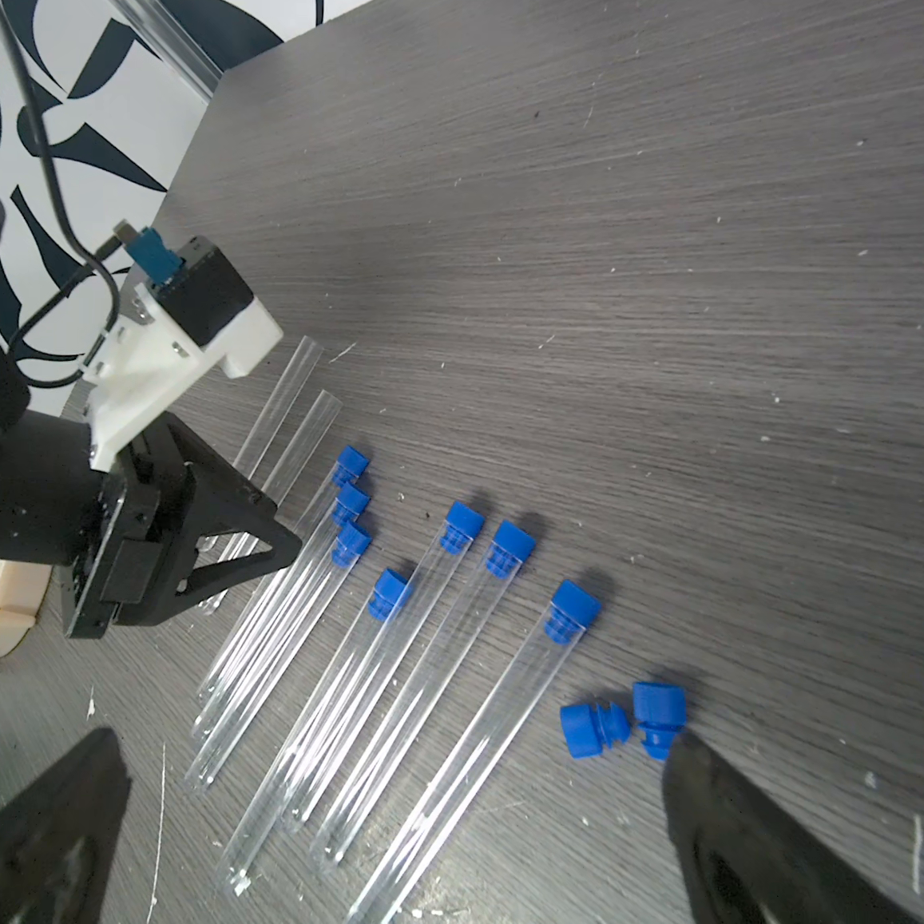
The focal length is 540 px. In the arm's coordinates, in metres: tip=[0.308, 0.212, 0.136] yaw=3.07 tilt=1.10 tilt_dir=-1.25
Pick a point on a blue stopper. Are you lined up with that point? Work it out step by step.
Blue stopper: at (593, 726)
Going straight down, the gripper lands at: (629, 763)
Offset right in the picture ≈ -0.007 m
Offset up in the picture ≈ 0.011 m
Picture right, in the arm's axes = (cos(yaw), sin(yaw)) = (cos(3.07), sin(3.07)) = (-0.997, 0.072)
Picture up, in the arm's axes = (-sin(yaw), cos(yaw)) = (-0.072, -0.997)
Move = offset right * picture right + offset up * picture up = -0.007 * (-0.997, 0.072) + 0.011 * (-0.072, -0.997) = (0.006, -0.011) m
Target = tip + move = (0.308, 0.212) + (0.006, -0.011) = (0.314, 0.201) m
Length of the move = sqrt(0.006^2 + (-0.011)^2) = 0.013 m
Lined up (within 0.02 m)? 0.013 < 0.02, so yes
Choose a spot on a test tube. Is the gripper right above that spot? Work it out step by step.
Test tube: at (397, 732)
Going straight down, the gripper lands at: (629, 763)
Offset right in the picture ≈ -0.101 m
Offset up in the picture ≈ 0.011 m
Picture right, in the arm's axes = (cos(yaw), sin(yaw)) = (cos(3.07), sin(3.07)) = (-0.997, 0.072)
Picture up, in the arm's axes = (-sin(yaw), cos(yaw)) = (-0.072, -0.997)
Move = offset right * picture right + offset up * picture up = -0.101 * (-0.997, 0.072) + 0.011 * (-0.072, -0.997) = (0.100, -0.018) m
Target = tip + move = (0.308, 0.212) + (0.100, -0.018) = (0.408, 0.194) m
Length of the move = sqrt(0.100^2 + (-0.018)^2) = 0.102 m
Lined up (within 0.02 m)? 0.102 >= 0.02, so no
